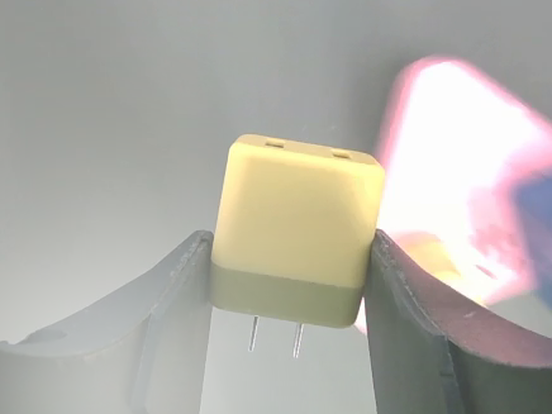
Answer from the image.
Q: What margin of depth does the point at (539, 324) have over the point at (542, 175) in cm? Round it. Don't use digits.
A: Six centimetres
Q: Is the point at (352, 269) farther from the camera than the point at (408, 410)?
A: Yes
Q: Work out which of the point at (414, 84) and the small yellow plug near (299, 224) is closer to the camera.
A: The small yellow plug near (299, 224)
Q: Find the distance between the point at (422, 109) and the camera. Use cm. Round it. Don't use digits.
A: Twenty-one centimetres
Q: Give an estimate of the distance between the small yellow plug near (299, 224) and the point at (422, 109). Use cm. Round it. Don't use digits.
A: Twelve centimetres
